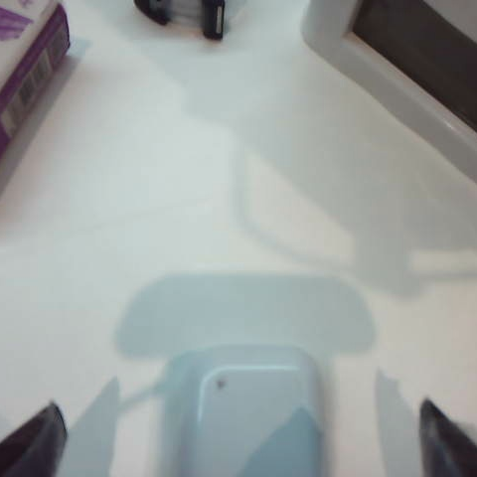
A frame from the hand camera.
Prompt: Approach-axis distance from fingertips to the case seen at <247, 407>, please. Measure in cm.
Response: 2.5 cm.

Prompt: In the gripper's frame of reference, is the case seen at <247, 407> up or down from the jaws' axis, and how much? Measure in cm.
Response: 2.5 cm down.

